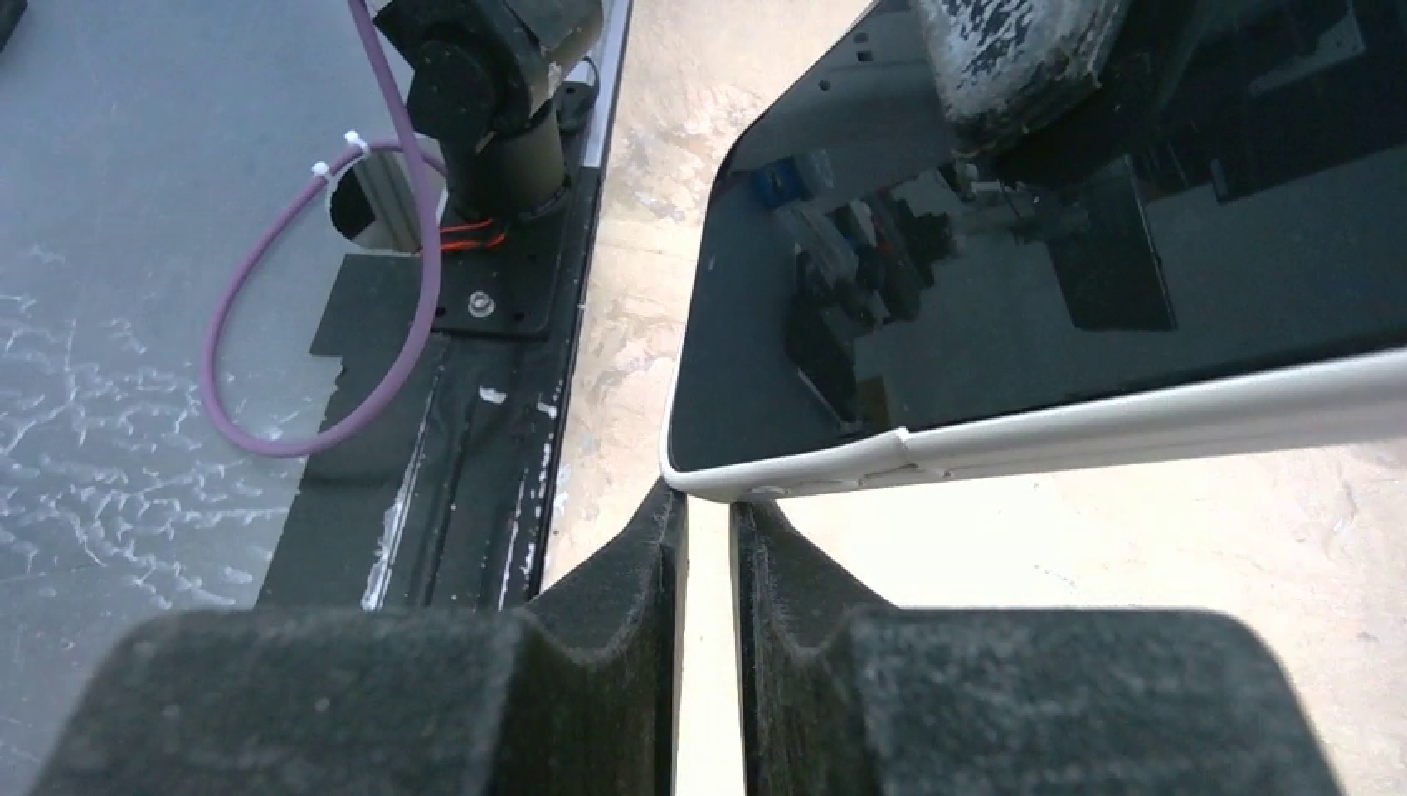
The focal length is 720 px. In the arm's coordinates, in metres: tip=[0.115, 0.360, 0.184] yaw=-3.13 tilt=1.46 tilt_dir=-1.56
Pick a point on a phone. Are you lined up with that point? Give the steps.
Phone: at (1062, 277)
Spot straight below the gripper: (709, 483)
Error right in the image ≈ 0.030 m
Error up in the image ≈ -0.022 m (as if seen from straight overhead; perspective puts the point's pixel above the landing spot)
Image right, in the arm's axes = (cos(yaw), sin(yaw)) = (cos(-3.13), sin(-3.13)) = (-1.000, -0.012)
Image up, in the arm's axes = (-sin(yaw), cos(yaw)) = (0.012, -1.000)
Move = error right * image right + error up * image up = 0.030 * (-1.000, -0.012) + (-0.022) * (0.012, -1.000) = (-0.030, 0.022) m
Target = tip + move = (0.115, 0.360) + (-0.030, 0.022) = (0.085, 0.382) m
Distance to move = sqrt((-0.030)^2 + 0.022^2) = 0.037 m
Lined up (within 0.02 m)? 0.037 >= 0.02, so no
